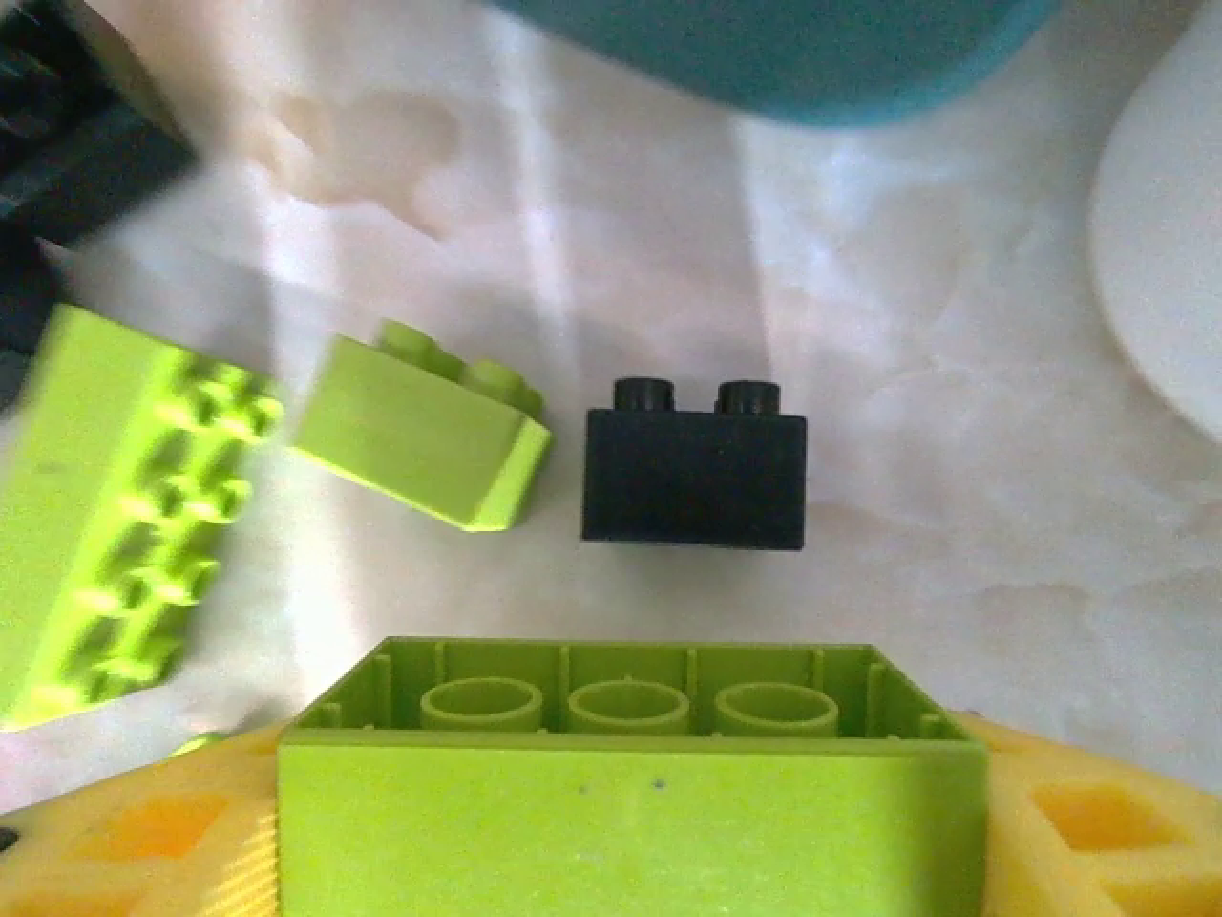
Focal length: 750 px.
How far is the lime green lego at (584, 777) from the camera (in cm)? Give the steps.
Actual size ≈ 6.0 cm
Endpoints: (279, 777), (986, 777)
Size in the image = 986 - 279 = 707 px
Distance = focal length * actual size / size in the image = 750 * 6.0 / 707 = 6.4 cm
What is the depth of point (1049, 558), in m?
0.13
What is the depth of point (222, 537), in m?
0.14
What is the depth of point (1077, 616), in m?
0.13
